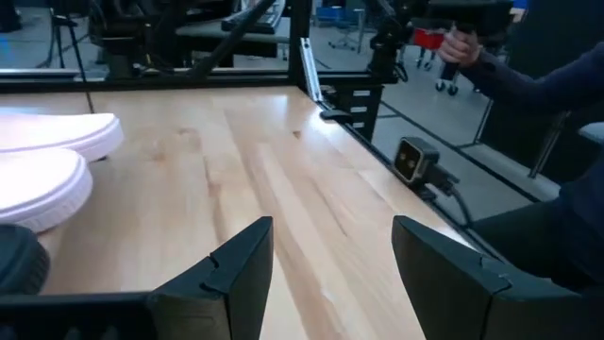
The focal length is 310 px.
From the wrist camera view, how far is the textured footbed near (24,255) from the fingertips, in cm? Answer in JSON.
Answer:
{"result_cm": 17.2}
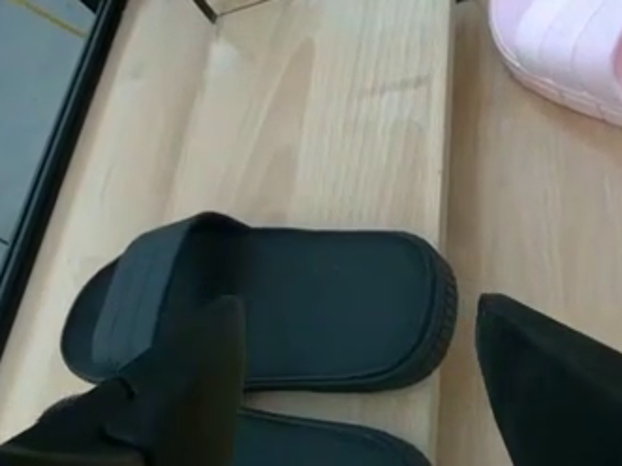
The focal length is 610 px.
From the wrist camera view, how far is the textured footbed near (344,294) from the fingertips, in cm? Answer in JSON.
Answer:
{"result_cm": 18.3}
